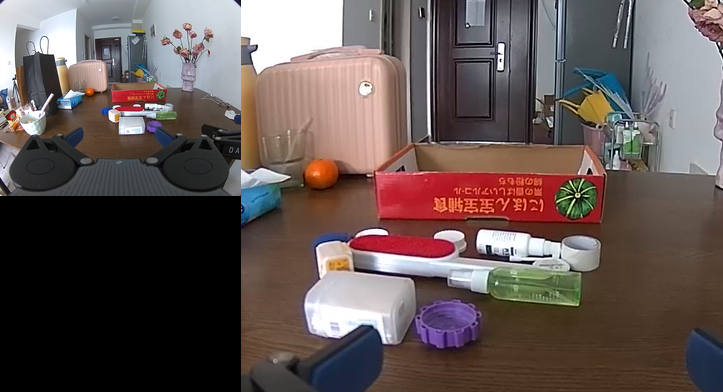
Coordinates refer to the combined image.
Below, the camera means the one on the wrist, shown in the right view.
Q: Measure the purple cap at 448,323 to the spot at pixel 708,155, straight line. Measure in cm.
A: Roughly 154 centimetres.
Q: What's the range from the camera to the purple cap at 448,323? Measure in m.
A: Somewhere near 0.39 metres.
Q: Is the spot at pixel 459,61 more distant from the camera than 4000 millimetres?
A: yes
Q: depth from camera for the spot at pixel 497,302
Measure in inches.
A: I'd estimate 18 inches.
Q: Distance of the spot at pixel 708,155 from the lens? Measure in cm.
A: Close to 162 centimetres.
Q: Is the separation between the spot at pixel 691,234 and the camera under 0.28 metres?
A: no
